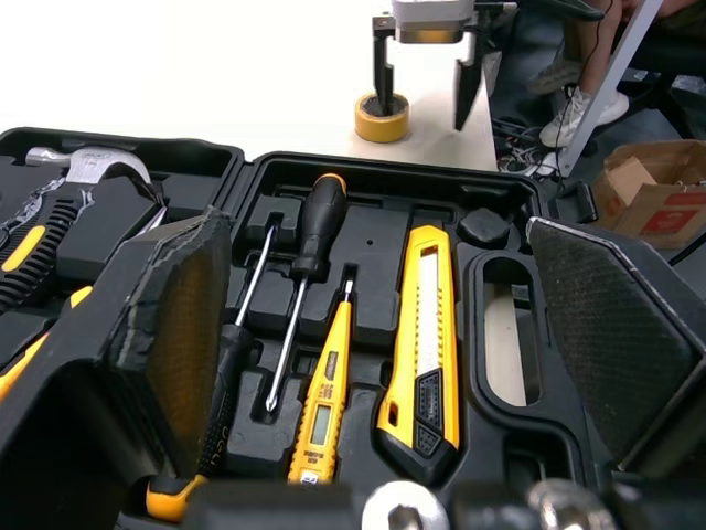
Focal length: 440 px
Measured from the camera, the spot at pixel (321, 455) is 18 cm away.
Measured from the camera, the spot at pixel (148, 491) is 17 cm away.
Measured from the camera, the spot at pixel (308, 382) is 21 cm away.
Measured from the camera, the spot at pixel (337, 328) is 22 cm away.
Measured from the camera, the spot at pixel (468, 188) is 28 cm away.
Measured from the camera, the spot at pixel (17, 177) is 30 cm away.
